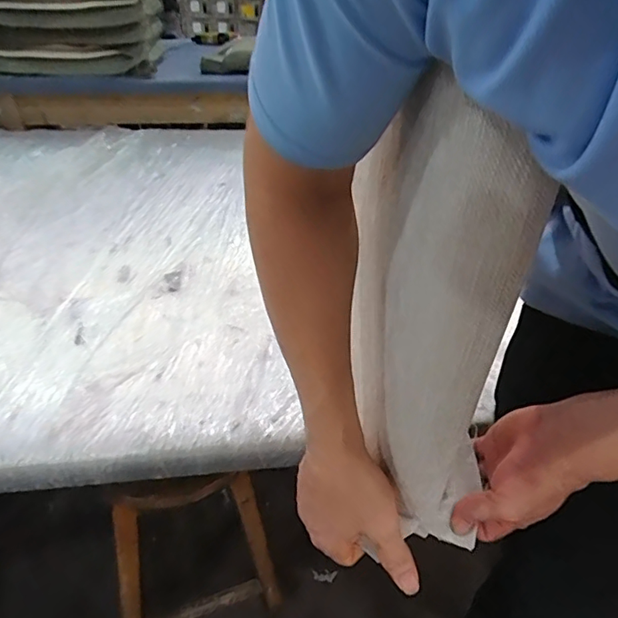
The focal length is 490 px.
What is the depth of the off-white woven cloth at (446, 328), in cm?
39.8
